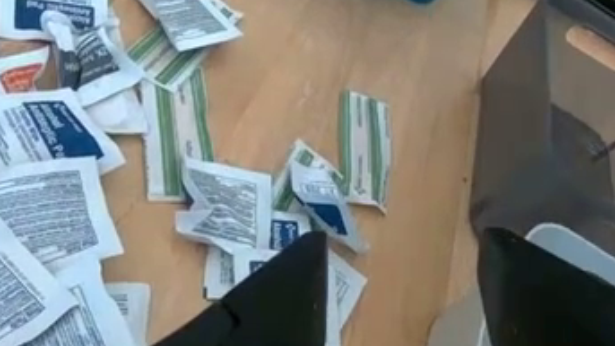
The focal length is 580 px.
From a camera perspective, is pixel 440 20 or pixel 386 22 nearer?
pixel 386 22

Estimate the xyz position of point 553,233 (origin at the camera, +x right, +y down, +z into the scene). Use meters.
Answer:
(0.107, 0.027, 0.247)

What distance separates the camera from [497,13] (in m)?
0.513

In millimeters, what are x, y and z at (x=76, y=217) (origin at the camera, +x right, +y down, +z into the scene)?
(-93, 18, 243)

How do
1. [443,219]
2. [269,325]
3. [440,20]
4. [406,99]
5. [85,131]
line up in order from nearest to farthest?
[269,325]
[85,131]
[443,219]
[406,99]
[440,20]

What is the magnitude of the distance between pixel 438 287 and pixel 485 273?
21.9cm

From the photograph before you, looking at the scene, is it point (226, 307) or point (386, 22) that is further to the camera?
point (386, 22)

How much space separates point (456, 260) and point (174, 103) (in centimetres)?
17.6

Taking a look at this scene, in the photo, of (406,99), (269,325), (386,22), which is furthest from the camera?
(386,22)

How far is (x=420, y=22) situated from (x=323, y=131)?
0.540 ft

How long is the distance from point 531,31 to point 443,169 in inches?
4.42

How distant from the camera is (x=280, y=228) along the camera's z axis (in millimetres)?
283

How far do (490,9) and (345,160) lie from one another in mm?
270

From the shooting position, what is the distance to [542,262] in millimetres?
86

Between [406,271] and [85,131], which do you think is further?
[406,271]

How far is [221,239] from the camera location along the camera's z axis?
0.263 metres

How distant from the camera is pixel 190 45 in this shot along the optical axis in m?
0.319

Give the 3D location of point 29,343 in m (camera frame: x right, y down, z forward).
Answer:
(-0.096, 0.059, 0.211)

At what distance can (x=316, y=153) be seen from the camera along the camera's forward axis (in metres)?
0.322

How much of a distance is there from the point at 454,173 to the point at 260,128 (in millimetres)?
131

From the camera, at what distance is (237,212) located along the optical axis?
276mm

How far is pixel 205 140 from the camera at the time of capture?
0.301 meters

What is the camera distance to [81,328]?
21.7 cm
